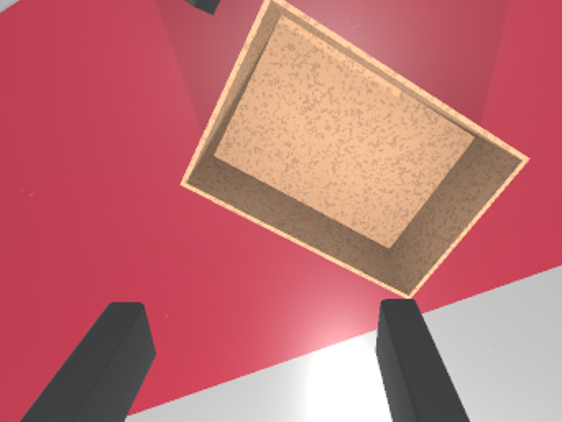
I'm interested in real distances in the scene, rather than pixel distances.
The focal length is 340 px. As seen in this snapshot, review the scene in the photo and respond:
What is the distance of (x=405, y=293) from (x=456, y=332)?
0.112 m

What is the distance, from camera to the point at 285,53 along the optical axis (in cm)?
18.4

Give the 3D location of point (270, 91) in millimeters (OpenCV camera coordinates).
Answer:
(-5, -68, 193)

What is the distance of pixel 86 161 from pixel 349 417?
0.294 m

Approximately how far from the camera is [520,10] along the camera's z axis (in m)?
0.167

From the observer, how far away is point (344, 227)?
22.0cm

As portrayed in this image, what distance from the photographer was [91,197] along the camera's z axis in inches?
9.28

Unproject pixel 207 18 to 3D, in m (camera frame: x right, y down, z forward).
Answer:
(-0.038, -0.104, 0.184)

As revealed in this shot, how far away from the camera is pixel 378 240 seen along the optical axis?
0.227 metres

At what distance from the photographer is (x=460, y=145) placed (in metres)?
0.195

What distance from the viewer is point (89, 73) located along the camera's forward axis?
20.2 cm

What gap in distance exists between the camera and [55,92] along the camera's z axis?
0.209 metres

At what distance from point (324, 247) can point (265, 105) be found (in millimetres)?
88
